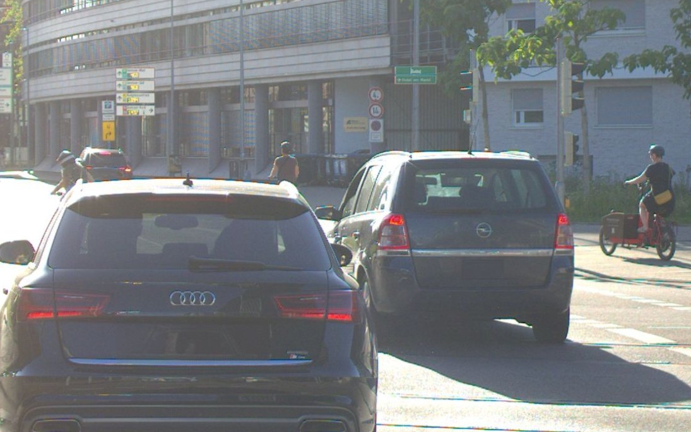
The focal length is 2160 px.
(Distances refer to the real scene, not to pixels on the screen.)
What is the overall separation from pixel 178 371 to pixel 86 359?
0.41 meters

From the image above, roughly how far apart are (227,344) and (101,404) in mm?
610

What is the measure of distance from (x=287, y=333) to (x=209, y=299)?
0.38 metres

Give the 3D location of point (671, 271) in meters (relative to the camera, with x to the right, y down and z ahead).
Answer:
(4.93, 0.84, 32.76)

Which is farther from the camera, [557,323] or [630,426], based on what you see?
[557,323]

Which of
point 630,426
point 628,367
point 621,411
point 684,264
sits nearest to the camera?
point 630,426

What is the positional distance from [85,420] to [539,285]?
8273 millimetres

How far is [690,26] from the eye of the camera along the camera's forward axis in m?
72.4

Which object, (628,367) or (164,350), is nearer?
(164,350)

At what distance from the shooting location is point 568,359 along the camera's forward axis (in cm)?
1751

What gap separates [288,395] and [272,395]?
68mm

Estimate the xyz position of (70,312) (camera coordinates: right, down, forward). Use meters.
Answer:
(-1.20, 0.42, 9.39)

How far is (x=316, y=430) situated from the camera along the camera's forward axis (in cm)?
935

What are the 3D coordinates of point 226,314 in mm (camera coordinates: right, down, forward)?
(-515, 419, 9330)

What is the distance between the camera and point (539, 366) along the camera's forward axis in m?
17.2

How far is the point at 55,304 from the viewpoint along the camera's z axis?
9.58m

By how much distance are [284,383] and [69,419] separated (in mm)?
934

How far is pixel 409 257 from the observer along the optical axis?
16859mm

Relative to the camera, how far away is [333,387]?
30.9ft

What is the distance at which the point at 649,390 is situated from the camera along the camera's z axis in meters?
15.1

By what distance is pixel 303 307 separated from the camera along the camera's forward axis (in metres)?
9.56

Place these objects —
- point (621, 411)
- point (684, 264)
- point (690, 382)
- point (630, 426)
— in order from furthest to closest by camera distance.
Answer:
point (684, 264), point (690, 382), point (621, 411), point (630, 426)

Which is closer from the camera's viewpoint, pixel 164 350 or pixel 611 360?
pixel 164 350
